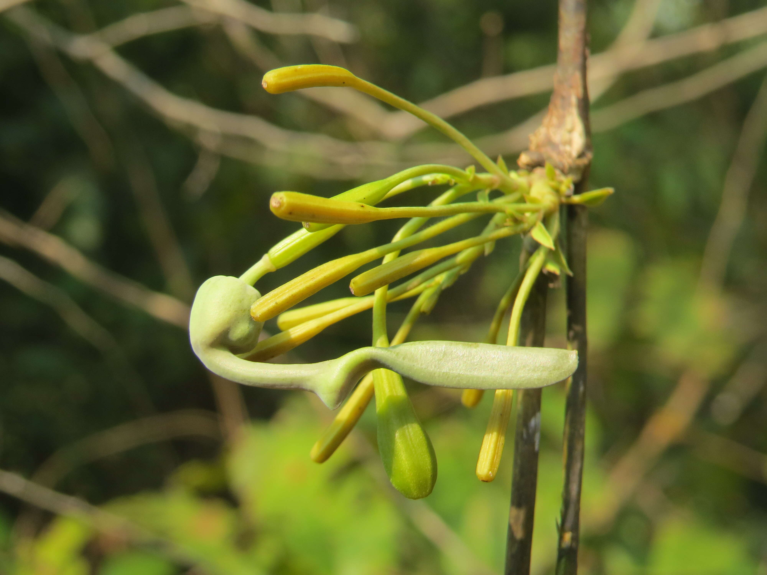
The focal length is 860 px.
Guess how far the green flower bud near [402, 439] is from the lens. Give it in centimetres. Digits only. 7.8
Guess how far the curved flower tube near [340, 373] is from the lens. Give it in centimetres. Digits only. 7.4
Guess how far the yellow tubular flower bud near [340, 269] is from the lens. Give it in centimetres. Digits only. 8.2
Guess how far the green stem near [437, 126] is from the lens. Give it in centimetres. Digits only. 9.1
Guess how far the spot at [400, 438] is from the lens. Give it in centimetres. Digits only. 7.8
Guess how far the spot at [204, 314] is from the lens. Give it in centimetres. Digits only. 7.9
